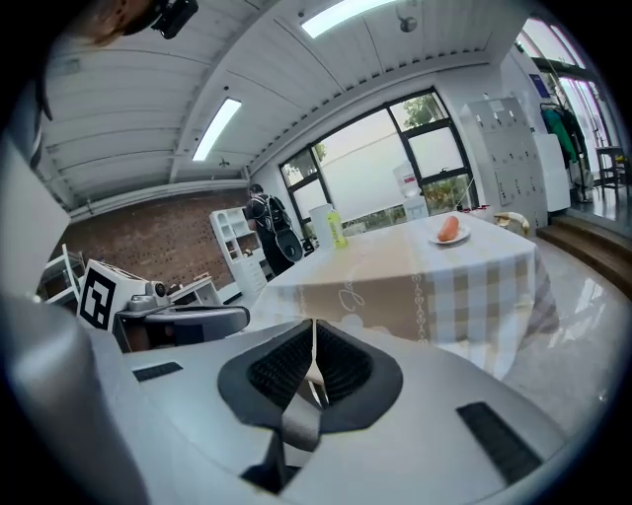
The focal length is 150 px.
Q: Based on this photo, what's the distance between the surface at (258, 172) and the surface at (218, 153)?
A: 46.1 in
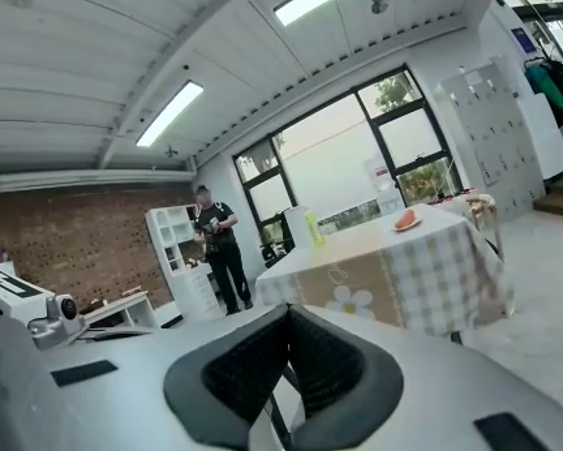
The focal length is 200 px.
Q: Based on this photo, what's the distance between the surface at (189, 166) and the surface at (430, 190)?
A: 178.1 in
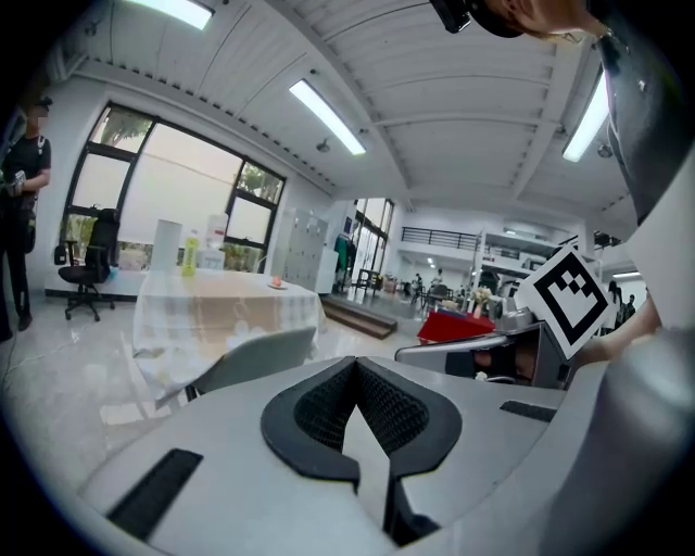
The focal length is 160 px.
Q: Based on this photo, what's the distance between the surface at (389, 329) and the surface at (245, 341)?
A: 100.7 in
